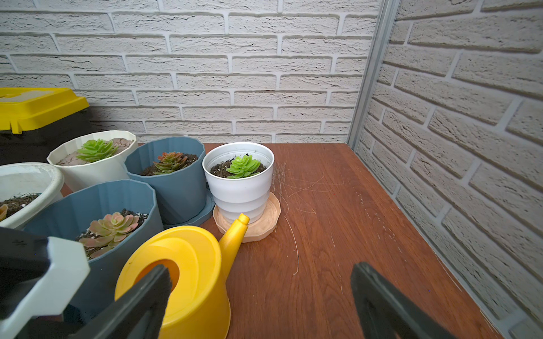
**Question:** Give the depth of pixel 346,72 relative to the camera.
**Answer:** The camera is 592mm from pixel 346,72.

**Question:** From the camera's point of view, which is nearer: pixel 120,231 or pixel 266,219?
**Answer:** pixel 120,231

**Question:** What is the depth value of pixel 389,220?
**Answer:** I'd estimate 395mm.

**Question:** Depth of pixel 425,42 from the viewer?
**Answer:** Looks like 411mm.

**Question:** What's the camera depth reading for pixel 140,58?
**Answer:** Depth: 560mm.

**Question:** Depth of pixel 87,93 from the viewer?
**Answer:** I'd say 586mm.

